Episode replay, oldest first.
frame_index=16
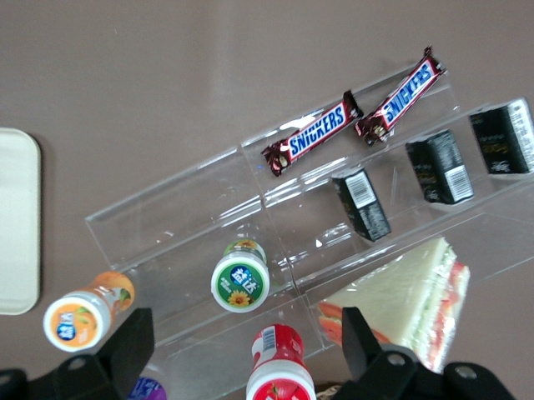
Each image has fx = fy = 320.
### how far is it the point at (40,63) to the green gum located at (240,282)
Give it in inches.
16.7 in.

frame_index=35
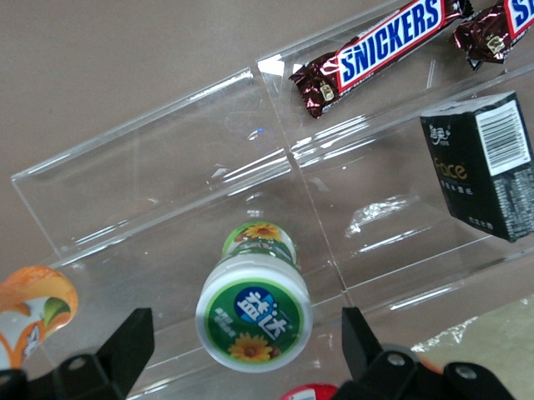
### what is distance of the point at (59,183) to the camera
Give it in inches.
12.2 in.

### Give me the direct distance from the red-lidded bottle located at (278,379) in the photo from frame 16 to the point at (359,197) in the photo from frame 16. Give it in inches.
7.1 in.

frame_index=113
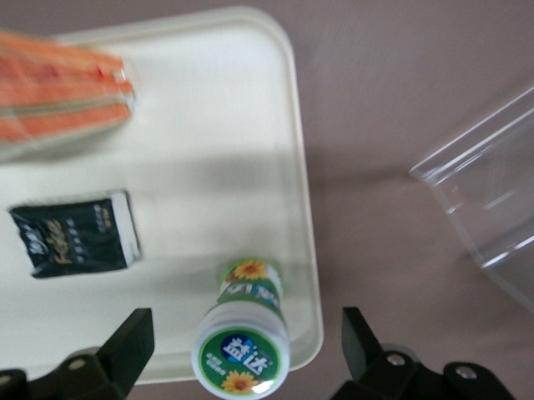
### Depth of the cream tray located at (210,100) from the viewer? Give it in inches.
8.7 in.

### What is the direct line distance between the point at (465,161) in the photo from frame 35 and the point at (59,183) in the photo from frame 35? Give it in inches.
13.4 in.

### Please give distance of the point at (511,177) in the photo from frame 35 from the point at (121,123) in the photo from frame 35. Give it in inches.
11.8 in.

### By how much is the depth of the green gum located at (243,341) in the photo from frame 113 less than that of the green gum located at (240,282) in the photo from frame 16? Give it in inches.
5.2 in.

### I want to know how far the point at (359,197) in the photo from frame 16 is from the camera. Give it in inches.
12.7 in.

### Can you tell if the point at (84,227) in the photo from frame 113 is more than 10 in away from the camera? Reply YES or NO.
NO.

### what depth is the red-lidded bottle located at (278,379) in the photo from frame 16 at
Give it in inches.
9.8 in.

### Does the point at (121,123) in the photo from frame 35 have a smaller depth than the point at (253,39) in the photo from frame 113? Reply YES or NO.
NO.

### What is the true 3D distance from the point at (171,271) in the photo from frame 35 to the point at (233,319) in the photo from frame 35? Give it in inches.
7.7 in.

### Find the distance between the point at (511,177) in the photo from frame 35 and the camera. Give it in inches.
6.3 in.

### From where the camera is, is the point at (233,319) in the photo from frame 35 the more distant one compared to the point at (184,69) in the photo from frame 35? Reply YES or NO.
NO.

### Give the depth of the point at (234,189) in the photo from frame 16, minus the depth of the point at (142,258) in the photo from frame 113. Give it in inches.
8.4 in.

